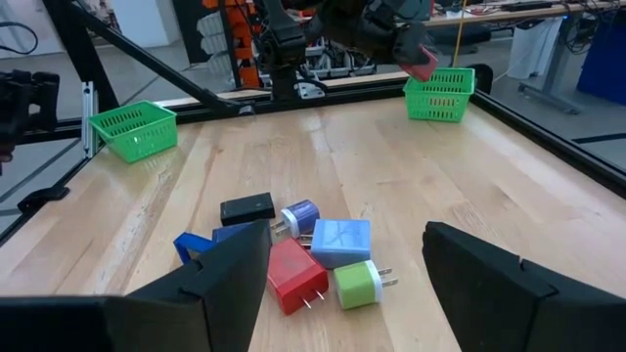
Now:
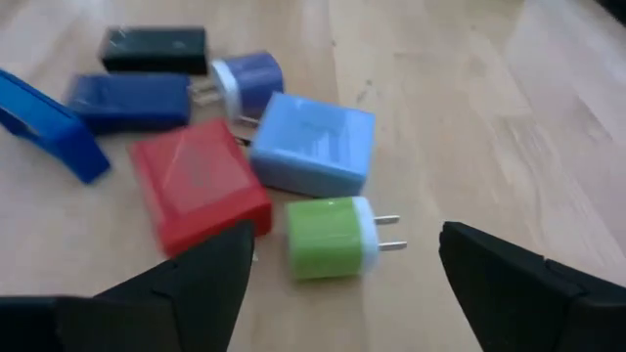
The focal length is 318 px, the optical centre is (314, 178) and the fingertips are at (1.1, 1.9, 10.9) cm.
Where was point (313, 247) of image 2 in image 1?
[348, 288]
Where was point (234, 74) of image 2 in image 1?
[294, 214]
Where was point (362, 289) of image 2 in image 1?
[380, 312]
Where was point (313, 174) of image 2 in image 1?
[344, 255]
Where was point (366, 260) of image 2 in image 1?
[377, 292]
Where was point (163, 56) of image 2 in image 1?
[253, 212]
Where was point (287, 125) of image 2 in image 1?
[326, 234]
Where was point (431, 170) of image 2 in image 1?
[409, 244]
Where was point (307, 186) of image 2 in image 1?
[342, 261]
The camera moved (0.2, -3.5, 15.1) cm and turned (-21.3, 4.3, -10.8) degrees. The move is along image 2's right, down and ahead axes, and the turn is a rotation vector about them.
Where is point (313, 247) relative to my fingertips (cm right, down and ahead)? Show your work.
Same point in image 1: (348, 288)
Lens distortion: small
With the camera's turn undone = (348, 288) rotated by (21.3, -4.3, 10.8) degrees = (314, 168)
Shift in y = 168 - 247 = -79 px
Pixels from centre = 168 - 178 = -10 px
Depth = (focal length * move down - pixels from centre * move ahead) / shift = (318 * (-3.5) - (-10) * 15.1) / (-79) = (-1113 - (-151)) / (-79) = -962 / (-79) = 12.2 cm
Right of the camera = (x - centre x) * depth / focal length = (313 - 314) * 12.2 / 318 = 0.0 cm
Down from the camera = (y - centre y) * depth / focal length = (247 - 178) * 12.2 / 318 = 2.6 cm
From the fingertips = (right, down, depth) - fingertips = (0.0, 2.6, 12.2) - (1.1, 1.9, 10.9) = (-1.1, 0.7, 1.3) cm
If I closed now, would that point be between the fingertips? maybe
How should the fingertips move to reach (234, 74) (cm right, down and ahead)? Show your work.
Same point in image 1: (294, 214)
Lens distortion: small
With the camera's turn undone = (294, 214) rotated by (21.3, -4.3, 10.8) degrees = (274, 87)
Shift in x = 274 - 234 = 40 px
Pixels from centre = 274 - 314 = -40 px
Depth = (focal length * move right - pixels from centre * move ahead) / shift = (318 * 0.2 - (-40) * 15.1) / 40 = (63.6 - (-604)) / 40 = 667.6 / 40 = 16.7 cm
Right of the camera = (x - centre x) * depth / focal length = (234 - 314) * 16.7 / 318 = -4.2 cm
Down from the camera = (y - centre y) * depth / focal length = (74 - 178) * 16.7 / 318 = -5.5 cm
From the fingertips = (right, down, depth) - fingertips = (-4.2, -5.5, 16.7) - (1.1, 1.9, 10.9) = (-5.3, -7.4, 5.8) cm
If I closed now, would that point be between the fingertips? no
